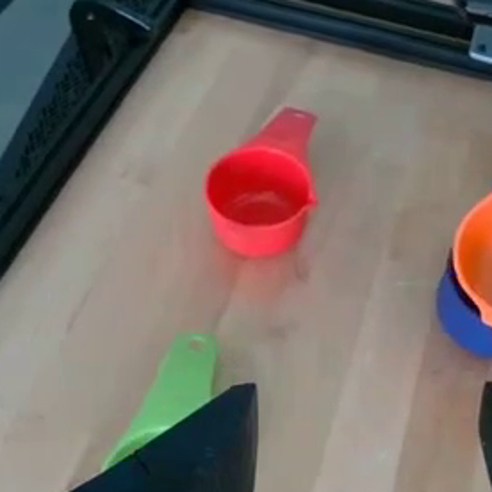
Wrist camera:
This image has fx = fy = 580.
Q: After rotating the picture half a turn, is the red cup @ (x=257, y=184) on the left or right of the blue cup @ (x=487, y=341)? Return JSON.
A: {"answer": "right"}
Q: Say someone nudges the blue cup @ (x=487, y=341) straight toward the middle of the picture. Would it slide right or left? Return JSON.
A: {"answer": "left"}
